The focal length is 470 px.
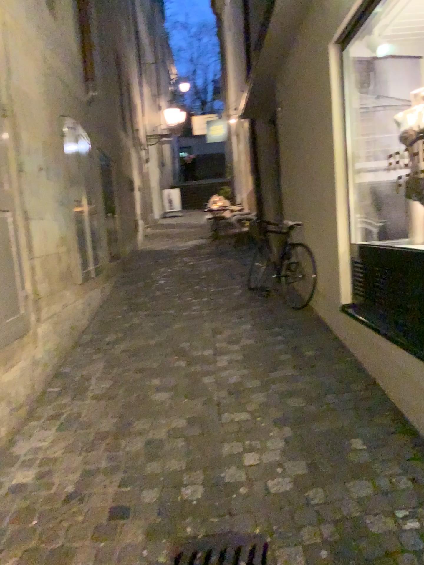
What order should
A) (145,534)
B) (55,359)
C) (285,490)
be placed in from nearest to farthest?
(145,534) < (285,490) < (55,359)

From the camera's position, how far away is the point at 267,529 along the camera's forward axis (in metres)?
1.82

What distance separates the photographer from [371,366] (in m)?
2.93

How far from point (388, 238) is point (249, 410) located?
1.75 metres

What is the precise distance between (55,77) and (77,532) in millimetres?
3817

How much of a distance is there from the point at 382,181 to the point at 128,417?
245 cm

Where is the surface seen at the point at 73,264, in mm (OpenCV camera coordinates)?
(-1327, -110, 4492)

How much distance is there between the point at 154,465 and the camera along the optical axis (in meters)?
2.29

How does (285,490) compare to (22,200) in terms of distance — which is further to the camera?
(22,200)

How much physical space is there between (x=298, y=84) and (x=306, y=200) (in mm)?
1078

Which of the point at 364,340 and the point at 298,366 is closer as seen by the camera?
the point at 364,340

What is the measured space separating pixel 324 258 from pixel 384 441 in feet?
6.22

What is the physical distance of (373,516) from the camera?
1.82 m

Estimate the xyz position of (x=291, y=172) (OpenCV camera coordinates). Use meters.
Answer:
(0.83, -1.07, 4.81)

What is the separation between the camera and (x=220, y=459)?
231cm

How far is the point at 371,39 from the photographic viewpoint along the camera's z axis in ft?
10.1

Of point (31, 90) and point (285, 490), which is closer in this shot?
point (285, 490)

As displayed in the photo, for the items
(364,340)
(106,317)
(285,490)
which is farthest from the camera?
(106,317)

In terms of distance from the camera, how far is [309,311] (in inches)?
175

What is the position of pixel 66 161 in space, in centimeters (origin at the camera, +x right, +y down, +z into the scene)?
(-139, -110, 448)

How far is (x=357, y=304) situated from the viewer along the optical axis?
10.5 ft

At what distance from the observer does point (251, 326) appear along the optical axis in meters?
4.26

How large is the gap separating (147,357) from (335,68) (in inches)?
101
